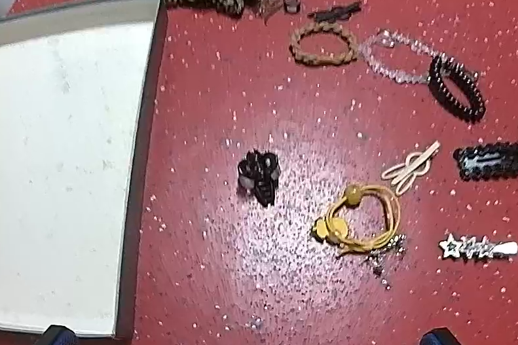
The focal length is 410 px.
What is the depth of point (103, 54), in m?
0.335
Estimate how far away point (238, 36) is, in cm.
33.9
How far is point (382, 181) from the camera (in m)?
0.288
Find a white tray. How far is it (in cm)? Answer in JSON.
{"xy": [25, 210], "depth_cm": 28.8}
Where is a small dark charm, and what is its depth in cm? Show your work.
Position in the image: (259, 171)
Opposite edges: (258, 151), (258, 201)
Span in the image = 201 - 151 = 50 px
Real span: about 3.5 cm
Distance = focal length * real span / span in the image = 410 * 3.5 / 50 = 28.7 cm
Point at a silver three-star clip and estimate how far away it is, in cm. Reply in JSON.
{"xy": [473, 249], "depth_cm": 26.0}
